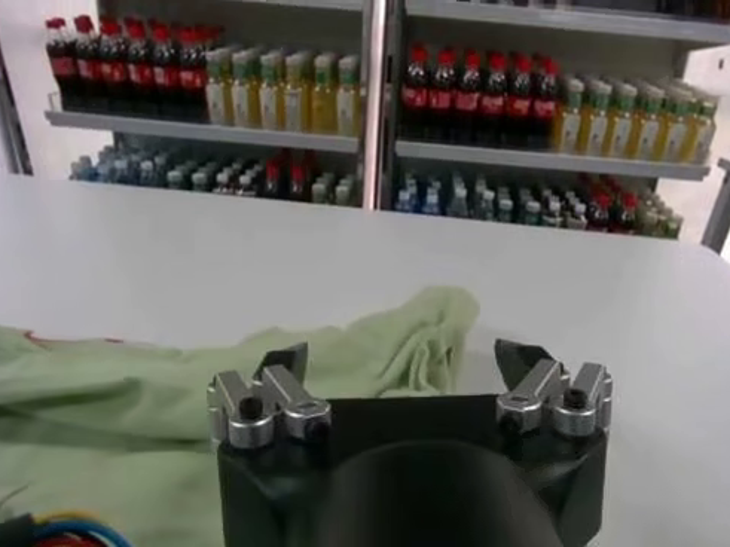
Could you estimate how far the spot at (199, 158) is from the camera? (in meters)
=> About 1.63 m
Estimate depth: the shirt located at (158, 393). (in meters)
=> About 0.29 m
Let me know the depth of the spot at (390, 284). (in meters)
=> About 0.43 m
